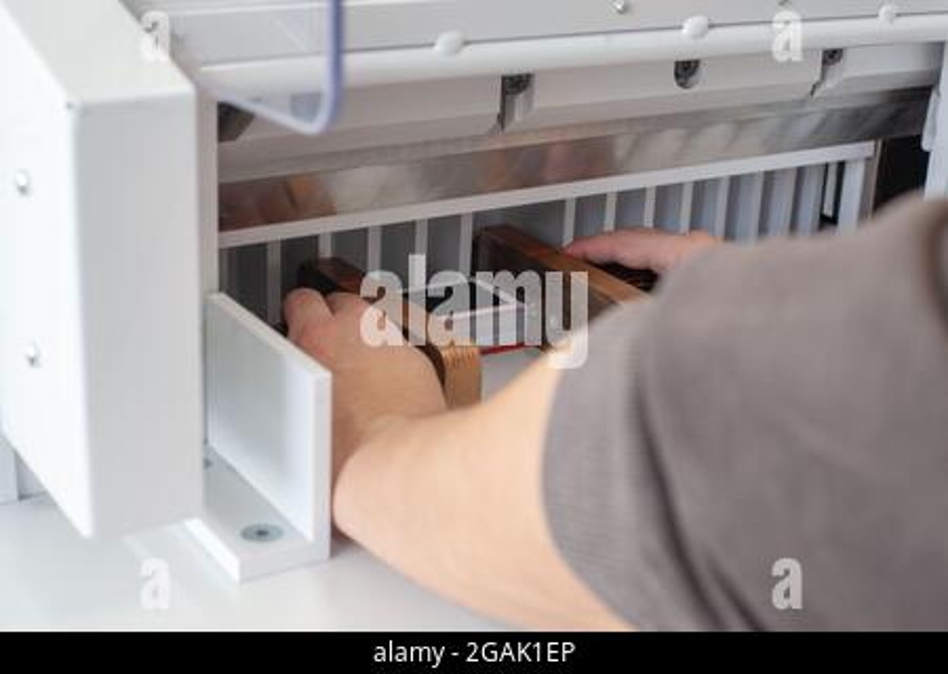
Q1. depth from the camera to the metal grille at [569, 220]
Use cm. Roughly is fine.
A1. 167 centimetres

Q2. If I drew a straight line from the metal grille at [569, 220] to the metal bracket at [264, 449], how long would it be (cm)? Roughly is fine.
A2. 42 centimetres

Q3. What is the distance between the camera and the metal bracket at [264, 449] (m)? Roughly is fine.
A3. 1.33 metres

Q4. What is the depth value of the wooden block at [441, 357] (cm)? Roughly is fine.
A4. 140 centimetres

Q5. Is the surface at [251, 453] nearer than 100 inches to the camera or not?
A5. yes

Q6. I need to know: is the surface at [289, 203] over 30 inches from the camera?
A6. yes

